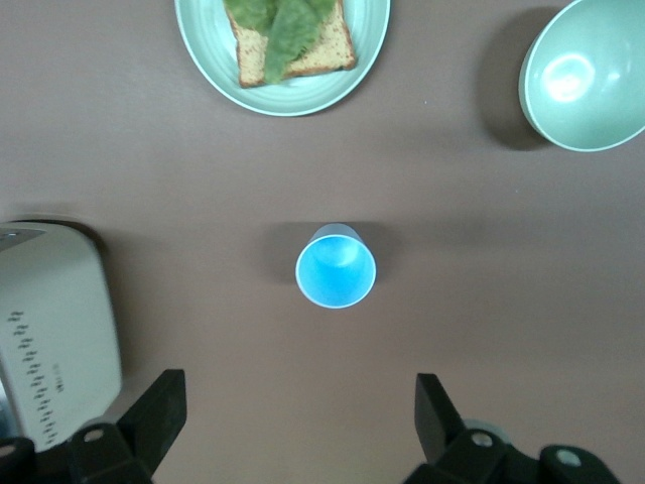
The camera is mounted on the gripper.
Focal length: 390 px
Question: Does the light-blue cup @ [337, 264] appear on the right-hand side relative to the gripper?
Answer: yes

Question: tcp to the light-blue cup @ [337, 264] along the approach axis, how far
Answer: Projected onto the approach axis, the distance from the fingertips to the light-blue cup @ [337, 264] comes to 30.0 centimetres.

